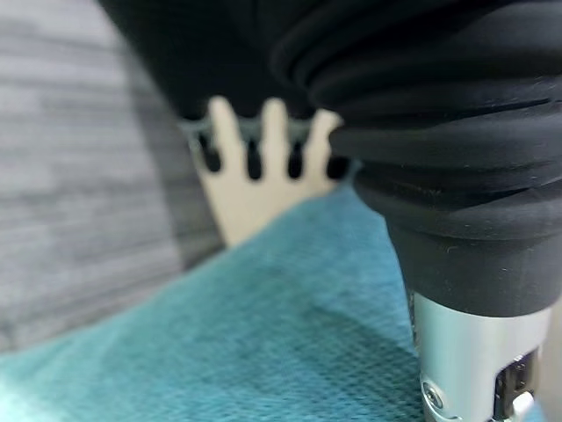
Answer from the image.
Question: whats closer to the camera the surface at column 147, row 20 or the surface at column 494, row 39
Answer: Looks like the surface at column 494, row 39.

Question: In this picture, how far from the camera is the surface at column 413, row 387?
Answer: Its depth is about 9.8cm.

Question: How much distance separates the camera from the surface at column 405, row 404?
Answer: Looks like 9.5cm.

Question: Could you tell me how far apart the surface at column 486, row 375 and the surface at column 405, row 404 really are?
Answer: approx 3.4cm

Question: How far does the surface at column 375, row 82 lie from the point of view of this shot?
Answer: It's about 5.6cm away.

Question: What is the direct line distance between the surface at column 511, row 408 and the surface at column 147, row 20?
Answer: Straight line: 14.0cm.

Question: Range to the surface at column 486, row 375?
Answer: It's roughly 7.2cm from the lens.

